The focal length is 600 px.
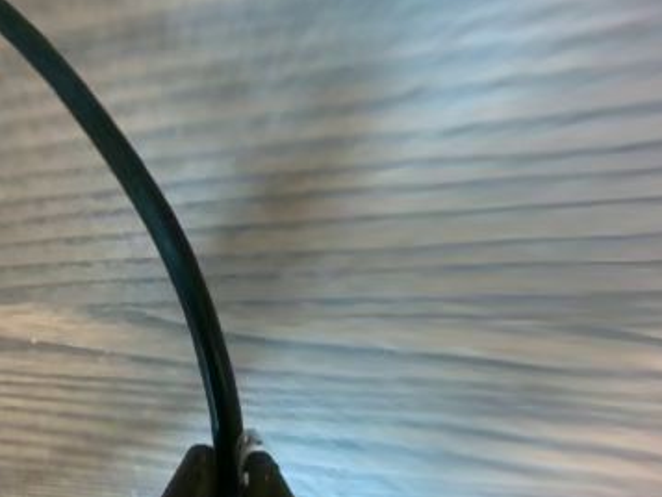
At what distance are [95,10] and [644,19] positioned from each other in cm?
15.1

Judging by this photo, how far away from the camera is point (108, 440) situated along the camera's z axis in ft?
0.63

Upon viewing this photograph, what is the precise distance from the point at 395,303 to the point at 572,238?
5.3cm

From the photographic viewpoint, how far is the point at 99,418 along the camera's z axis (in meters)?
0.19

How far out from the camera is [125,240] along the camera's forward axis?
0.594 feet

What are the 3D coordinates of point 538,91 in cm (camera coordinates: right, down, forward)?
(5.6, -4.3, 17.8)

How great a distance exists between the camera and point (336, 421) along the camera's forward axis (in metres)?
0.19

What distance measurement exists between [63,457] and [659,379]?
0.624 feet

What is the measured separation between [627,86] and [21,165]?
176mm

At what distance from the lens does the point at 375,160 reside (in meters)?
0.18

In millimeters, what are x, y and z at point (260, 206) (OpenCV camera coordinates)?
(-22, -12, 181)

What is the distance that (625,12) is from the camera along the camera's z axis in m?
0.17

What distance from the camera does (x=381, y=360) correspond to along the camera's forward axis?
0.19m

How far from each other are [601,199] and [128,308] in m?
0.14

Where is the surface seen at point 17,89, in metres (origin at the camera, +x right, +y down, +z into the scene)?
(-0.095, -0.049, 0.172)

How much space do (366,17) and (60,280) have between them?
122mm

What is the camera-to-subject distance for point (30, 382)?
18.9cm

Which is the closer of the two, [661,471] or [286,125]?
[286,125]

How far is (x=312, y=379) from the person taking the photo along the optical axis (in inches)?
7.51

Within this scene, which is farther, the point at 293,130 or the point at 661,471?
the point at 661,471
